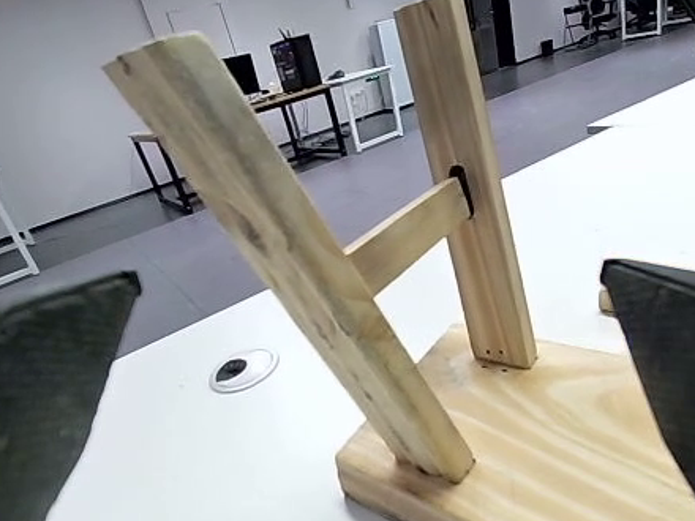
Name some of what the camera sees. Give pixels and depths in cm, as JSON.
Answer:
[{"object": "seat board", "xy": [571, 504], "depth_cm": 19.9}, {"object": "white table", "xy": [176, 504], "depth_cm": 27.6}, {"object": "crossbar", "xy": [405, 232], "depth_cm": 21.1}, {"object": "straighter leg", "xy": [473, 172], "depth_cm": 23.6}, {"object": "leaning leg", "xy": [286, 250], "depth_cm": 16.3}]

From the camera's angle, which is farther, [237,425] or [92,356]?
[237,425]

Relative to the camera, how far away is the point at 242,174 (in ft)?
0.495

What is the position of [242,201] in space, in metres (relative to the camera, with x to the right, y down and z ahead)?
(-0.035, -0.020, 0.158)

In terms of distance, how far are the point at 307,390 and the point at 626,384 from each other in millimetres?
202

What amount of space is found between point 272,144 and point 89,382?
3.94 inches

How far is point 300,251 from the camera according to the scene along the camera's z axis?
6.43 inches

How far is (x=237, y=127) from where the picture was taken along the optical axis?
14.8 cm

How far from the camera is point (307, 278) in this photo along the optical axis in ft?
0.554

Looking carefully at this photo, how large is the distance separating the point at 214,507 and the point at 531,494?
171 mm

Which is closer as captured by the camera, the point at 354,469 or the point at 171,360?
the point at 354,469

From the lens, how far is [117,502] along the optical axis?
28.5 centimetres

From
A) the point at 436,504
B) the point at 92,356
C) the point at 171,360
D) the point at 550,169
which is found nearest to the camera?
the point at 92,356

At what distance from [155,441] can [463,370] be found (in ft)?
0.710

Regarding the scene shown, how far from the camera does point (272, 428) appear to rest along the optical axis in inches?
12.64

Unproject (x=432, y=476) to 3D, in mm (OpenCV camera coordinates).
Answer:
(39, 101, 225)

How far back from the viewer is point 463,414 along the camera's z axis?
0.256 m

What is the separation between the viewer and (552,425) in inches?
9.39
